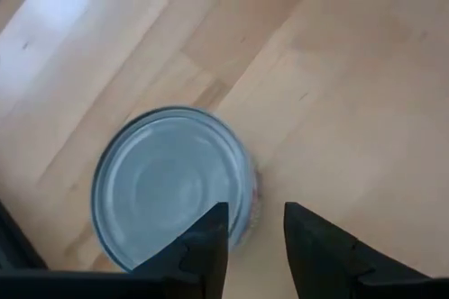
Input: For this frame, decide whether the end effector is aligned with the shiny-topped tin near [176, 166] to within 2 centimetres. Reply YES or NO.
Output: NO
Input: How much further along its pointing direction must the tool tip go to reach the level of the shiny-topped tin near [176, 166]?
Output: Approx. 2.3 centimetres.
